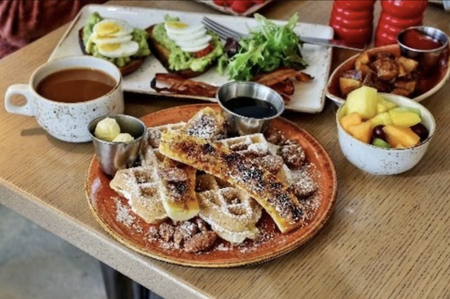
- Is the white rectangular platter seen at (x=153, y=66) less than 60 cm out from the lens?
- No.
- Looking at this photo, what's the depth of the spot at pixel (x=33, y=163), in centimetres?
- 103.9 cm from the camera.
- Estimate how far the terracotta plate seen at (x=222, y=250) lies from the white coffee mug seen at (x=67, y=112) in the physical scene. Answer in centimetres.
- About 24.8 cm.
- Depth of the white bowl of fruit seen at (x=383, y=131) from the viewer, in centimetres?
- I'd say 101.5 cm.
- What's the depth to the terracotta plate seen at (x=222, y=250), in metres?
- Maybe 0.923 m.
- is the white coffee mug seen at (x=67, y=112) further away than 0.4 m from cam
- Yes.
